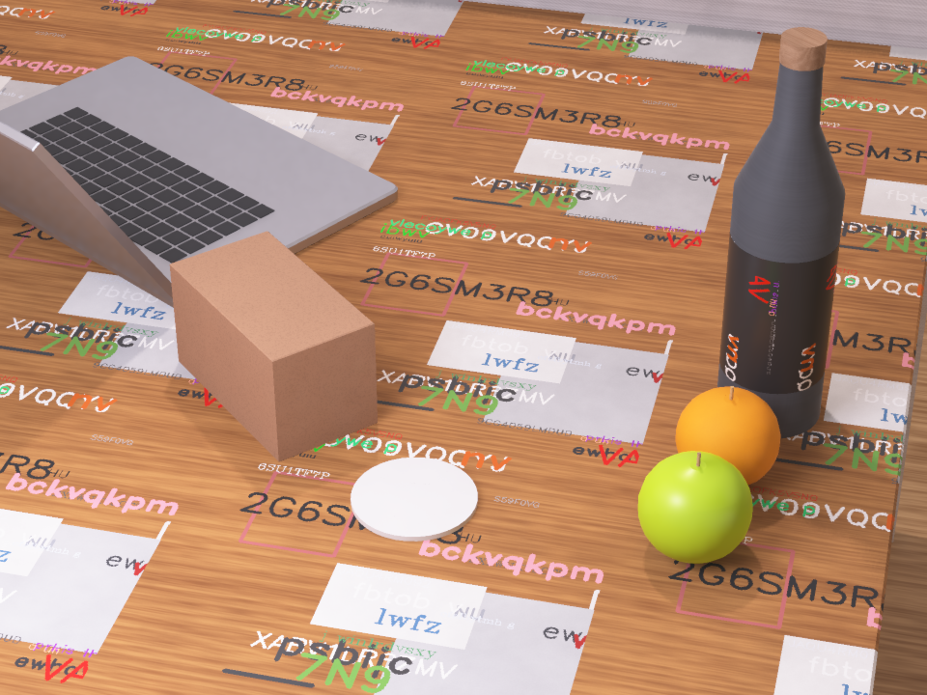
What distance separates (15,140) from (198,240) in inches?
10.40

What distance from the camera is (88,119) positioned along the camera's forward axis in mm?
1915

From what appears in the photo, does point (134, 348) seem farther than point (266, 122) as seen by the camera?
No

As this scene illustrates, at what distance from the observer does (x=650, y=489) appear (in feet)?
4.630

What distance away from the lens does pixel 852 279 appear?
67.77 inches

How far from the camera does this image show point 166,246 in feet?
5.705

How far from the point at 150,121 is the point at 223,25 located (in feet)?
0.723

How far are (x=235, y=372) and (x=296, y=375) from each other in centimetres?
6.5

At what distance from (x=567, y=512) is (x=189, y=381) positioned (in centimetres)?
31.6

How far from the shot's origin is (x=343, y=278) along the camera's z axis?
172.3 cm

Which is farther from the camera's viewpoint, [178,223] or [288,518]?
[178,223]

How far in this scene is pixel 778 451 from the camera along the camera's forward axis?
4.881 feet

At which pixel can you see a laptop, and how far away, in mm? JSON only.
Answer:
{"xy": [168, 174], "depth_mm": 1835}

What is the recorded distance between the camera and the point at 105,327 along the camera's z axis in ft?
5.466

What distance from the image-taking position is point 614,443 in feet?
5.063

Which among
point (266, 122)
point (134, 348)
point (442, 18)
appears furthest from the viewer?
point (442, 18)

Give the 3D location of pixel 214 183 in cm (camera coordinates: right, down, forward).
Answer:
(-21.1, -13.9, 182.1)

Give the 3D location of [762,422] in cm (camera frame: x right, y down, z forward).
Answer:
(20.4, 5.1, 146.7)

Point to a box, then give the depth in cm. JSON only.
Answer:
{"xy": [275, 345], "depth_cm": 149.1}
